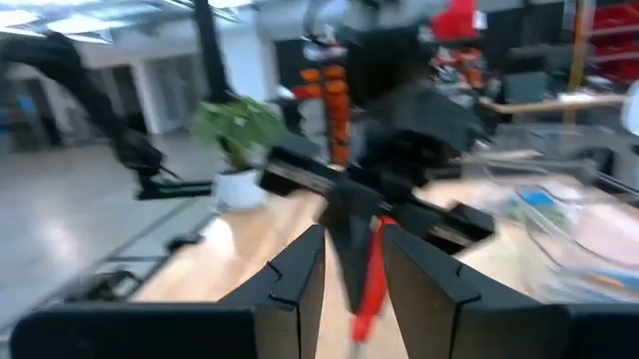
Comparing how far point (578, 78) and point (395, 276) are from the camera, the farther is point (578, 78).
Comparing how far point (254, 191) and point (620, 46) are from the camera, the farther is point (620, 46).
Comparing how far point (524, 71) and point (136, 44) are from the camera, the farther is point (136, 44).
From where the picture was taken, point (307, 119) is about 10.0 feet away.
